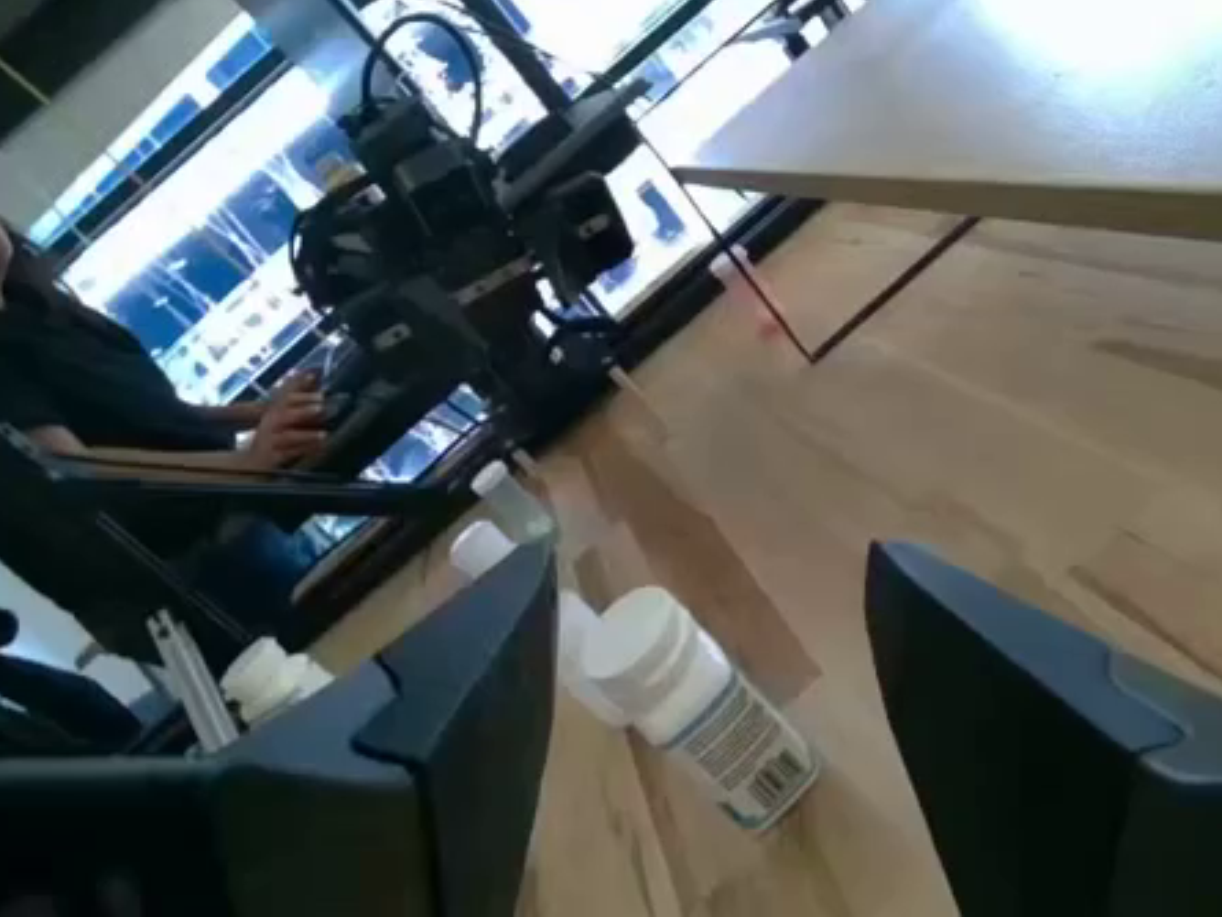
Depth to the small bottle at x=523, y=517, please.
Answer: It's 61.3 centimetres away.
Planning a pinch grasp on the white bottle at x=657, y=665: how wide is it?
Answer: That'd be about 3.5 centimetres.
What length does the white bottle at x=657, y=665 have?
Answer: I'd guess 9.3 centimetres.
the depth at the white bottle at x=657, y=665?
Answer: Looks like 28.2 centimetres.
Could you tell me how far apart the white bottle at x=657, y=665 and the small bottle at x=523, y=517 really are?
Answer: I'd say 34.2 centimetres.
